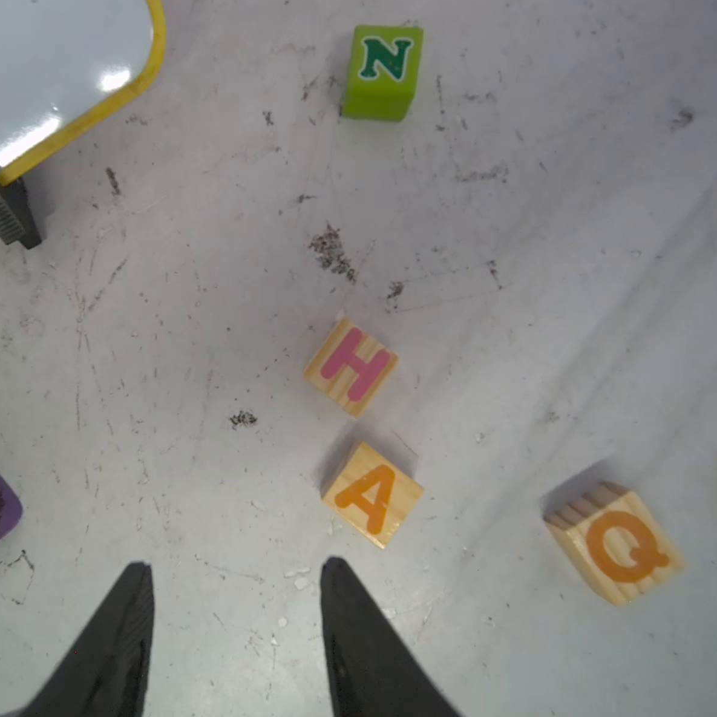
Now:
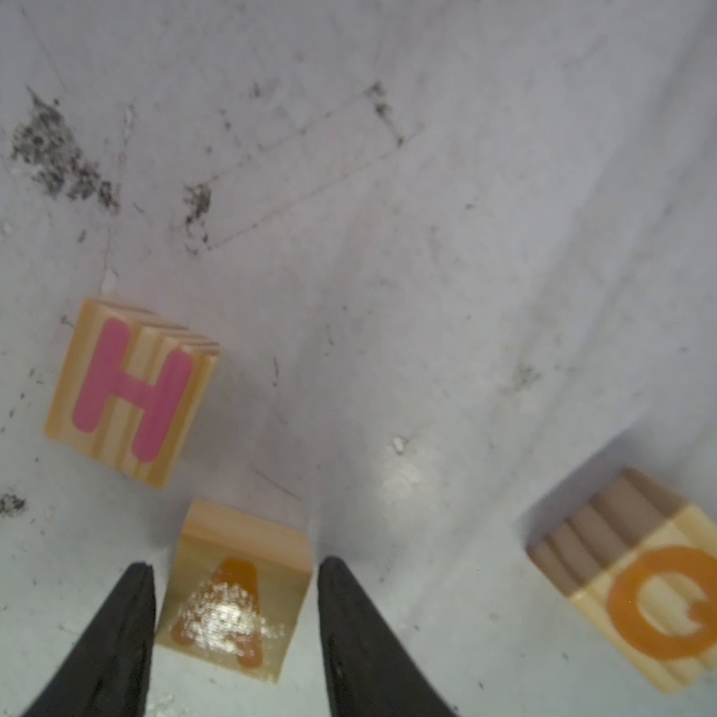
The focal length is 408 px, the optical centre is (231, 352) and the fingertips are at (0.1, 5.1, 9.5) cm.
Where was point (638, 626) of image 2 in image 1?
[602, 555]
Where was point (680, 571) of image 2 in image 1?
[626, 527]
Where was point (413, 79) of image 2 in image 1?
[510, 262]
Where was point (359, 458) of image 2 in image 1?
[454, 439]
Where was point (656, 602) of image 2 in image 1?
[613, 543]
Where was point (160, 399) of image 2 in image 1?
[368, 371]
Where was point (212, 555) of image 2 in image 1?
[374, 460]
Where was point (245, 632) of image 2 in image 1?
[376, 512]
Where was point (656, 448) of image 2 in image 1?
[620, 474]
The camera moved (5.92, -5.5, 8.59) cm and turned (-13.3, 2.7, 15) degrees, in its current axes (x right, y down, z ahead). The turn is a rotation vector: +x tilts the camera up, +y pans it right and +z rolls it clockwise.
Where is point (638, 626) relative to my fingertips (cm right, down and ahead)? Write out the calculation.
Match in image 1: (602, 555)
Lens distortion: small
Corrected for the turn = (602, 555) rotated by (13.3, -2.7, -15) degrees = (574, 355)
Shift in y = 355 - 626 = -271 px
Pixels from centre = 355 - 352 = 3 px
Depth = (focal length * move down - pixels from centre * move ahead) / shift = (408 * (-5.5) - 3 * 8.59) / (-271) = (-2244 - 25.77) / (-271) = -2269.77 / (-271) = 8.4 cm
Right of the camera ~ 8.4 cm
Down from the camera ~ 5.3 cm
Offset = (right, down, depth) - fingertips = (8.4, 5.3, 8.4) - (0.1, 5.1, 9.5) = (8.3, 0.2, -1.1) cm
Would closing now pinch that exact spot? no
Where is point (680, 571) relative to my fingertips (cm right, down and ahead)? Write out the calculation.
Match in image 1: (626, 527)
Lens distortion: small
Corrected for the turn = (626, 527) rotated by (13.3, -2.7, -15) degrees = (593, 325)
Shift in y = 325 - 571 = -246 px
Pixels from centre = 325 - 352 = -27 px
Depth = (focal length * move down - pixels from centre * move ahead) / shift = (408 * (-5.5) - (-27) * 8.59) / (-246) = (-2244 - (-231.93)) / (-246) = -2012.07 / (-246) = 8.2 cm
Right of the camera ~ 9.0 cm
Down from the camera ~ 4.1 cm
Offset = (right, down, depth) - fingertips = (9.0, 4.1, 8.2) - (0.1, 5.1, 9.5) = (8.9, -1.0, -1.3) cm
Would closing now pinch that exact spot? no
